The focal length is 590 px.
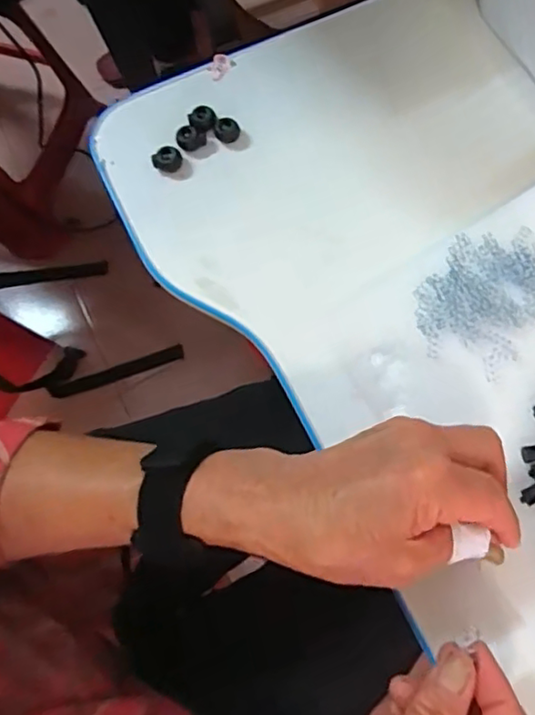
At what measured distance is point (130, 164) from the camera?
42.8cm

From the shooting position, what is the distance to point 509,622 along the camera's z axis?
0.33 meters

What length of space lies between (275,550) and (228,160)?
0.27 metres

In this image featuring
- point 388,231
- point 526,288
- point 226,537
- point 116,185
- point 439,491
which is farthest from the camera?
point 116,185

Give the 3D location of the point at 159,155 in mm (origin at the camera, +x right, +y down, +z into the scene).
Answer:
(-71, -143, 417)

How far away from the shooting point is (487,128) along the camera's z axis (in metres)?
0.40

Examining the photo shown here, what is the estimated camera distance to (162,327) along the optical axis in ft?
3.61

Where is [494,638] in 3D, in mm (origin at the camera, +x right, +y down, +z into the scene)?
(126, 150, 327)

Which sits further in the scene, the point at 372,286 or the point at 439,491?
the point at 372,286

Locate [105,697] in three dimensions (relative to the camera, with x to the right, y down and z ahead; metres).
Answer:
(-0.081, 0.181, 0.382)

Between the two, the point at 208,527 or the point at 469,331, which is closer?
the point at 208,527

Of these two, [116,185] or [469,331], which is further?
[116,185]

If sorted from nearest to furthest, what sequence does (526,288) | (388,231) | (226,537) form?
(226,537)
(526,288)
(388,231)

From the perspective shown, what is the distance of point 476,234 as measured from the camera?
0.37 metres

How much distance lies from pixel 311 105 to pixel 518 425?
26.4 centimetres

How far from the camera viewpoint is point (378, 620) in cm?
45.0

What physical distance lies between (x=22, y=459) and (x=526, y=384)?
0.897ft

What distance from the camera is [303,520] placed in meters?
0.27

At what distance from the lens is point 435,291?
1.179 ft

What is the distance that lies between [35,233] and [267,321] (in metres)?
0.90

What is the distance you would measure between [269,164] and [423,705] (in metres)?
0.33

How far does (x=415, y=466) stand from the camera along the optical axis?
0.26 meters

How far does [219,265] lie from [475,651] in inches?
10.39
